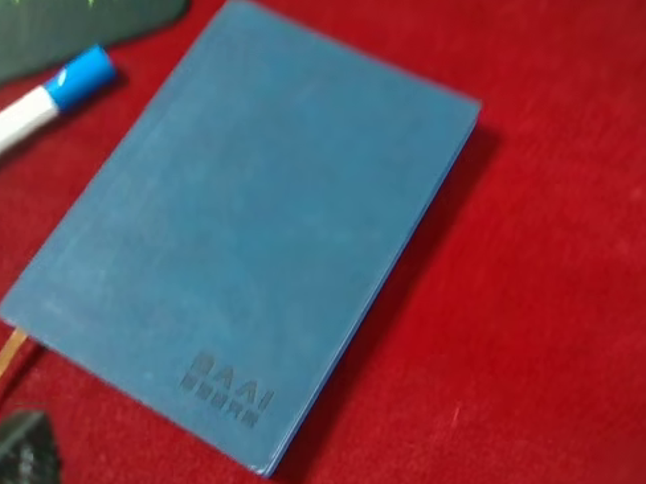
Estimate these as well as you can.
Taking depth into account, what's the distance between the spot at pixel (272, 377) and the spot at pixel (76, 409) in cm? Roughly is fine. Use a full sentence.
Measured point to point, the spot at pixel (272, 377) and the spot at pixel (76, 409) are 10 cm apart.
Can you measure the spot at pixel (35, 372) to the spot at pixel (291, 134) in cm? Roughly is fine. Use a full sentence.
The real-world distance between the spot at pixel (35, 372) and the spot at pixel (291, 134) is approximately 17 cm.
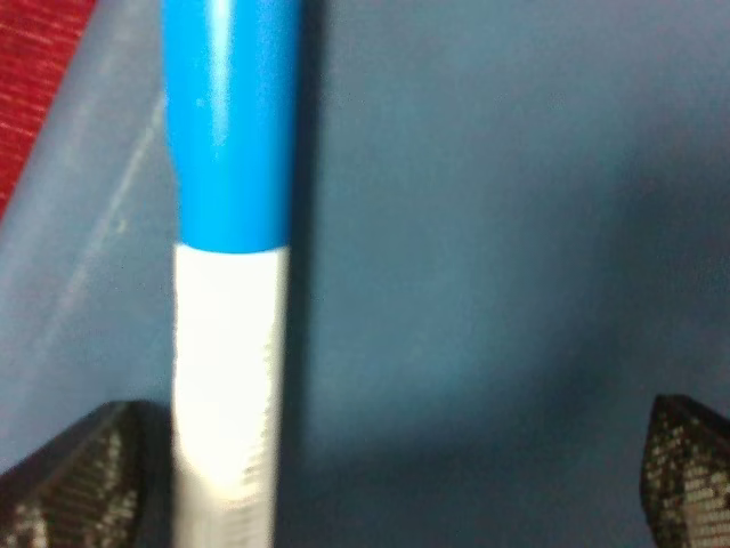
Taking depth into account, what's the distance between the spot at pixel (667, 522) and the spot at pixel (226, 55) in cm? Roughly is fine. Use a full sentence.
Measured point to point, the spot at pixel (667, 522) and the spot at pixel (226, 55) are 10 cm apart.
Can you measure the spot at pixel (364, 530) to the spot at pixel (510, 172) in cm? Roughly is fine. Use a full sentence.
The real-world distance between the spot at pixel (364, 530) and the spot at pixel (510, 172) is approximately 7 cm.
